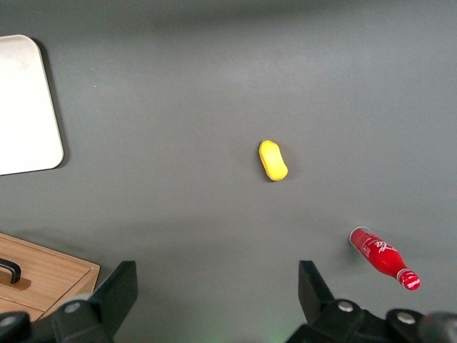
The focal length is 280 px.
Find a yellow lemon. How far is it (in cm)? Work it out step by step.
Location: (273, 161)
Endpoints: (264, 140), (280, 180)
Apparent span = sqrt((280 - 264)^2 + (180 - 140)^2) = 43 px
True span: about 8.6 cm
Depth = focal length * true span / apparent span = 280 * 8.6 / 43 = 56.0 cm
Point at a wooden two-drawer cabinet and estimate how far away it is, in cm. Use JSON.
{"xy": [36, 279], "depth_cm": 50.4}
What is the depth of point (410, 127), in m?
0.581
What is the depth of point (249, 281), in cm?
63.2
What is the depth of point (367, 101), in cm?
57.1
